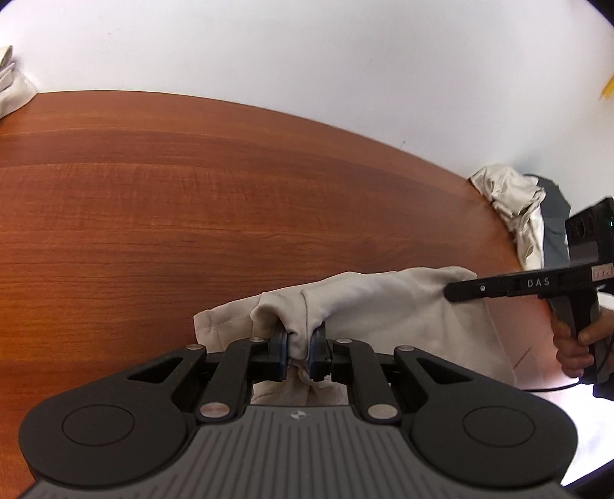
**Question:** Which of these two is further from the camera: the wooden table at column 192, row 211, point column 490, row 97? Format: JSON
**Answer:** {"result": "point column 490, row 97"}

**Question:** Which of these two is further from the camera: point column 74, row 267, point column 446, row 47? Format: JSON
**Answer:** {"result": "point column 446, row 47"}

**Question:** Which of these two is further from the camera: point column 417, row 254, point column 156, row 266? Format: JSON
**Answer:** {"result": "point column 417, row 254"}

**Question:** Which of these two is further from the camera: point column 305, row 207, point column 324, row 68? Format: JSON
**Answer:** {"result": "point column 324, row 68"}

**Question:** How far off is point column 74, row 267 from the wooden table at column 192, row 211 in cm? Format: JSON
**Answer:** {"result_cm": 11.6}

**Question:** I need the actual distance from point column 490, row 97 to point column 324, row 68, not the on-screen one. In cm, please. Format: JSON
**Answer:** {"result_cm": 42.5}

